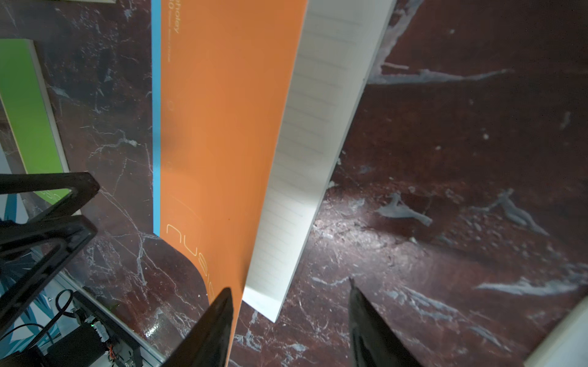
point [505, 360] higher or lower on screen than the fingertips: lower
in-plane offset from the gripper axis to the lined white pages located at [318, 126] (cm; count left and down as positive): -1.5, -6.1
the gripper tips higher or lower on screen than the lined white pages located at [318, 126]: lower
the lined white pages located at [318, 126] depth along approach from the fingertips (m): 0.055
